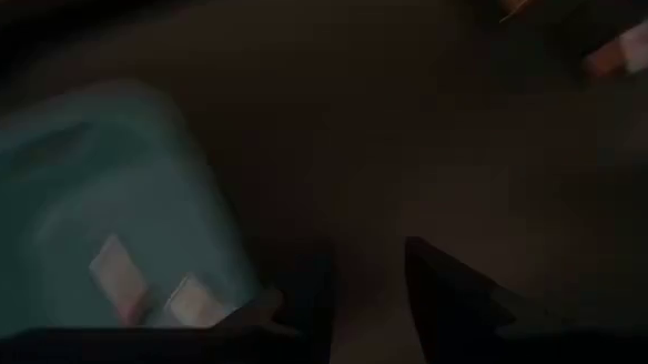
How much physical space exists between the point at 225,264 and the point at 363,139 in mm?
106

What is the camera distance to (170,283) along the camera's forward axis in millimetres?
184

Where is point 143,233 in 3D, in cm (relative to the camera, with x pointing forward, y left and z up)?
(18.7, 9.3, -2.7)

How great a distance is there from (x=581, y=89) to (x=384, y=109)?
0.454ft

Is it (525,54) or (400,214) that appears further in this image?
(525,54)

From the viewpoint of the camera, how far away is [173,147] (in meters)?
0.202

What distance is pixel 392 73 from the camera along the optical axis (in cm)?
22.7

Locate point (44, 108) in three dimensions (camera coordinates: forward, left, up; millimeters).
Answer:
(205, 156, 41)

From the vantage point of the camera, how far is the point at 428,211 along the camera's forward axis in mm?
211

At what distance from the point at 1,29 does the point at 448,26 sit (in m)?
0.262

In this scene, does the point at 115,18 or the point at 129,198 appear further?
the point at 115,18

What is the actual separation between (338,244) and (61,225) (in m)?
0.143

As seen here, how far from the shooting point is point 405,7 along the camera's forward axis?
0.781 feet

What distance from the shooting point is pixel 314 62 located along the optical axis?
0.224 meters

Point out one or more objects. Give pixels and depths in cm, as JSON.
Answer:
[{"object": "teal tray", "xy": [76, 188], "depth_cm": 18.0}]

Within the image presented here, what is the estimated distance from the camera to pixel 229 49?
221 millimetres

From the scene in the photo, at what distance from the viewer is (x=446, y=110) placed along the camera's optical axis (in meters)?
0.225

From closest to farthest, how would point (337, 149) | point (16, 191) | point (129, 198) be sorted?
point (16, 191) → point (129, 198) → point (337, 149)
